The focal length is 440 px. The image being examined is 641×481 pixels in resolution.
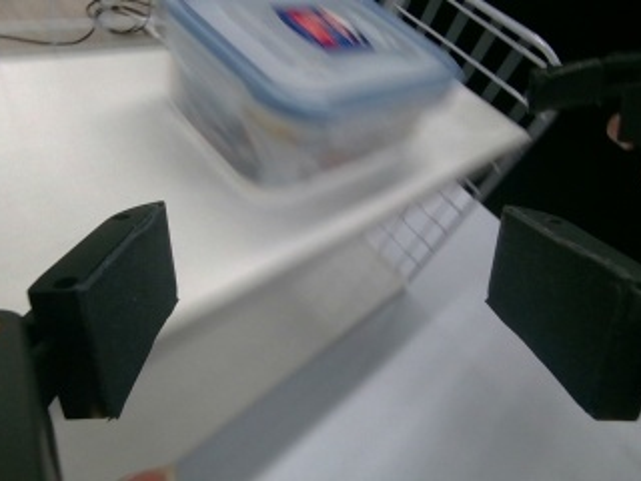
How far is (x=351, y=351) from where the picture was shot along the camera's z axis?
389 mm

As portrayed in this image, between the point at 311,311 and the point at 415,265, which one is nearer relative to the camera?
the point at 311,311

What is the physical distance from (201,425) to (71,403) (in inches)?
9.55

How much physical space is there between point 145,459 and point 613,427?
453mm

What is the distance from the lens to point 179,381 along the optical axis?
306mm

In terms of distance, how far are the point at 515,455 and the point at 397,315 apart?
0.518 feet

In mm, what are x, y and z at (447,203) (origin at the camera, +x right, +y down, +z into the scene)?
(172, -50, 598)

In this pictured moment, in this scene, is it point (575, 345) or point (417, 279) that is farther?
point (417, 279)

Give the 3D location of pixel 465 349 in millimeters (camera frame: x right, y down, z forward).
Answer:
(147, 111, 446)

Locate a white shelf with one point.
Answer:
(31, 181)

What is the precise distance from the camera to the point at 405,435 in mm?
360

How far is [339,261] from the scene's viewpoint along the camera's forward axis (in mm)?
442

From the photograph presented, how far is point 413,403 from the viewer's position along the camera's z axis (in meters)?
0.382

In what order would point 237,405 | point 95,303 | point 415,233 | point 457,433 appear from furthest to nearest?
point 415,233 > point 457,433 > point 237,405 > point 95,303

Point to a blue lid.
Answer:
(311, 83)

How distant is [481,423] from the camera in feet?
1.298

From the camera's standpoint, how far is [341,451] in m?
0.332

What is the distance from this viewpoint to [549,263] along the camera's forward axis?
0.090m
